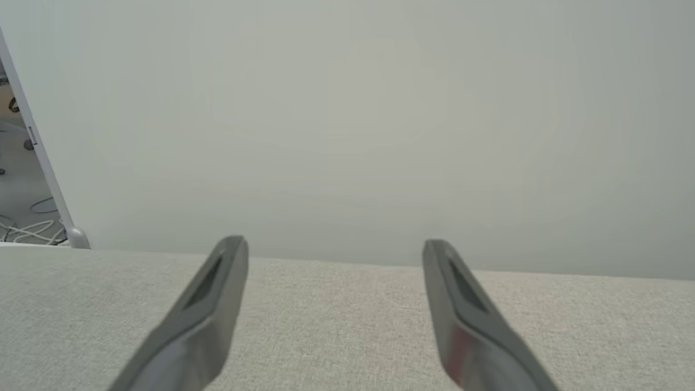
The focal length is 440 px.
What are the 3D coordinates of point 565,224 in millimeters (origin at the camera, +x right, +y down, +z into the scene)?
(286, 38, 599)

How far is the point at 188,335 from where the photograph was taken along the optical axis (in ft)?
0.252

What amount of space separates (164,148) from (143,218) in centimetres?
16.7

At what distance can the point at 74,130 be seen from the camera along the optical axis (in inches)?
30.06

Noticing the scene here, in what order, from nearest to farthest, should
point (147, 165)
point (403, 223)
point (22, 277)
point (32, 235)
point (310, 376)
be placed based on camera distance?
point (310, 376) → point (22, 277) → point (403, 223) → point (147, 165) → point (32, 235)

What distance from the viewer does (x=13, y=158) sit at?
234.6 centimetres

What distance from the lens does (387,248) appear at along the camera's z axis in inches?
27.01

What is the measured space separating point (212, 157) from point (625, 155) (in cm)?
57.3

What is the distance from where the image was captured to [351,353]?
0.333 m

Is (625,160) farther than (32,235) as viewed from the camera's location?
No

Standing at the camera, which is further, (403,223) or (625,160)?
(403,223)

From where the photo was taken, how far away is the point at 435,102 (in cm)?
57.7

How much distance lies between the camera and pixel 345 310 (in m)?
0.387

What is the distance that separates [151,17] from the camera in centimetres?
62.9

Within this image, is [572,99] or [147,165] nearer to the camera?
[572,99]

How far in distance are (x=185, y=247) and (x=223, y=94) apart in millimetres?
315

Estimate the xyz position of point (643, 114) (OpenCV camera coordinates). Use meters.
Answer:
(0.337, -0.092, 0.522)

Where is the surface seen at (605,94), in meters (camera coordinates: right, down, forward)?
(0.295, -0.115, 0.524)

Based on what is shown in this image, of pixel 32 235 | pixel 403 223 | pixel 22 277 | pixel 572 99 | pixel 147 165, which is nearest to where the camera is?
pixel 22 277

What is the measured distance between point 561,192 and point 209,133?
0.512m

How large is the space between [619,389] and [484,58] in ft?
1.251

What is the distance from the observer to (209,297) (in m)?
0.085

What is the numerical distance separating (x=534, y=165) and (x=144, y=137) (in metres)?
0.601
